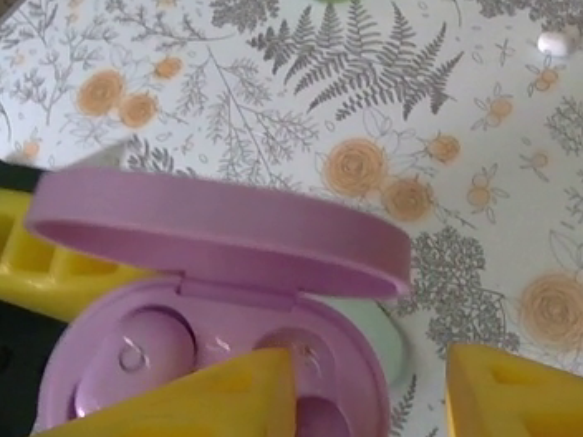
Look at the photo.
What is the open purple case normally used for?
It is normally used to store and charge wireless earbuds.
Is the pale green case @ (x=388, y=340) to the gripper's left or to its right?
right
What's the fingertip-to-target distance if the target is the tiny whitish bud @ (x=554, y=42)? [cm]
35.5cm
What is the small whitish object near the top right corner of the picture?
It looks like a small wireless earbud lying on the table covering.
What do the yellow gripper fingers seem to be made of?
Yellow plastic
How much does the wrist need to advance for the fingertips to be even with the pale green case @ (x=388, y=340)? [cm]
20.1cm
